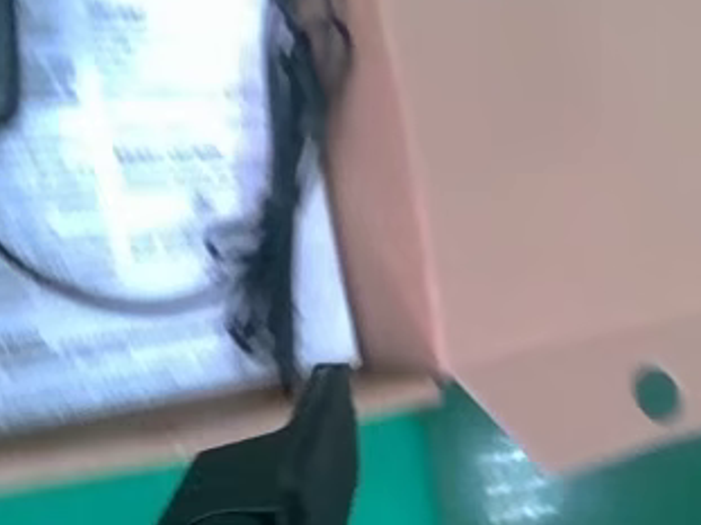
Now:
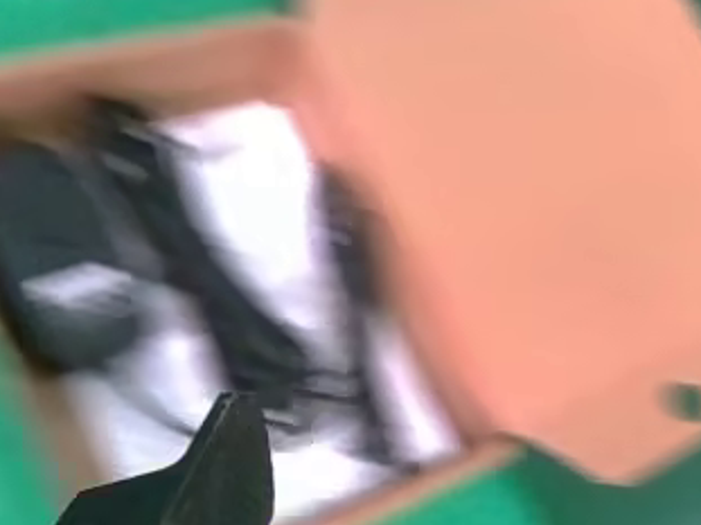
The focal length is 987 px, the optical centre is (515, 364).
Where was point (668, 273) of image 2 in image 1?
[675, 230]
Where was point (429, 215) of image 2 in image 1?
[420, 60]
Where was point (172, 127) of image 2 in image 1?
out of view
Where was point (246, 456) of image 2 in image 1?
on the gripper
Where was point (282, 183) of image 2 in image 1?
out of view
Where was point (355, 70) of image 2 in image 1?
out of view
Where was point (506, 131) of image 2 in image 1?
out of view
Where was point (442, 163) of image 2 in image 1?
out of view
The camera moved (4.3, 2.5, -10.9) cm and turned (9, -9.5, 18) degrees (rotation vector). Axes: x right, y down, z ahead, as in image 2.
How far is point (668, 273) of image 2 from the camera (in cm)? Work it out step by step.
Same point in image 1: (675, 230)
Lens distortion: small
Corrected for the turn = (675, 230) rotated by (-9, 9.5, -18) degrees = (816, 312)
Parallax in x = 816 - 668 = 148 px
Pixels from centre = 816 - 515 = 301 px
Depth = (focal length × move right - pixels from centre × move ahead) / parallax = (987 × 4.3 - 301 × (-10.9)) / 148 = (4244.1 - (-3280.9)) / 148 = 7525 / 148 = 50.8 cm
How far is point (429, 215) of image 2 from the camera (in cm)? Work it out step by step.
Same point in image 1: (420, 60)
Lens distortion: small
Corrected for the turn = (420, 60) rotated by (-9, 9.5, -18) degrees = (520, 240)
Parallax in x = 520 - 429 = 91 px
Pixels from centre = 520 - 515 = 5 px
Depth = (focal length × move right - pixels from centre × move ahead) / parallax = (987 × 4.3 - 5 × (-10.9)) / 91 = (4244.1 - (-54.5)) / 91 = 4298.6 / 91 = 47.2 cm
